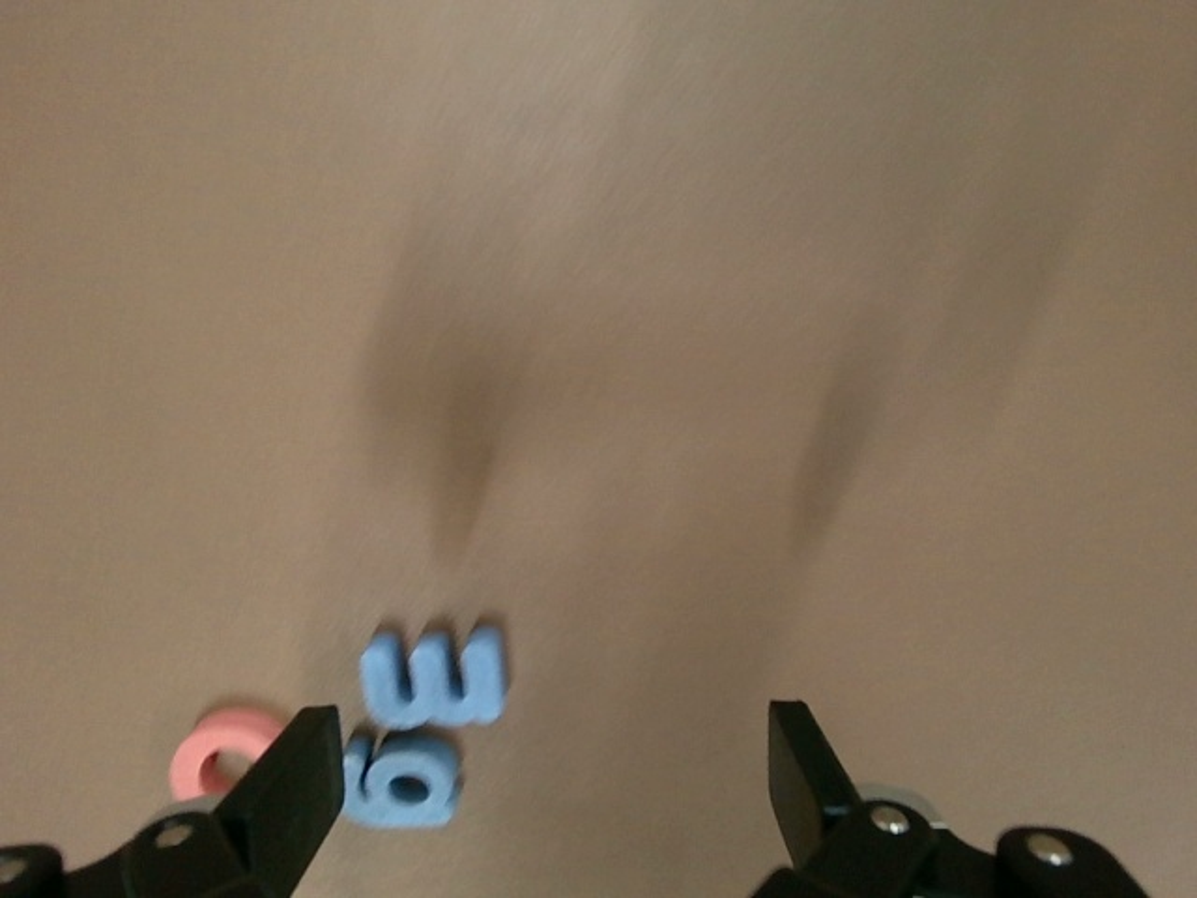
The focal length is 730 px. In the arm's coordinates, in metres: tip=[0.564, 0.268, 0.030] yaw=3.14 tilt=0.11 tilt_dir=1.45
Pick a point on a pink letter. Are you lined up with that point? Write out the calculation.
Pink letter: at (221, 743)
Spot straight below the gripper: (563, 643)
Gap right in the image ~ -0.093 m
Gap up in the image ~ -0.024 m
Image right, in the arm's axes = (cos(yaw), sin(yaw)) = (cos(3.14), sin(3.14)) = (-1.000, 0.002)
Image up, in the arm's axes = (-sin(yaw), cos(yaw)) = (-0.002, -1.000)
Move = gap right * image right + gap up * image up = -0.093 * (-1.000, 0.002) + (-0.024) * (-0.002, -1.000) = (0.093, 0.024) m
New position = tip + move = (0.564, 0.268) + (0.093, 0.024) = (0.657, 0.292) m
Distance to move = sqrt(0.093**2 + 0.024**2) = 0.096 m
Lined up (within 0.02 m)? 0.096 >= 0.02, so no
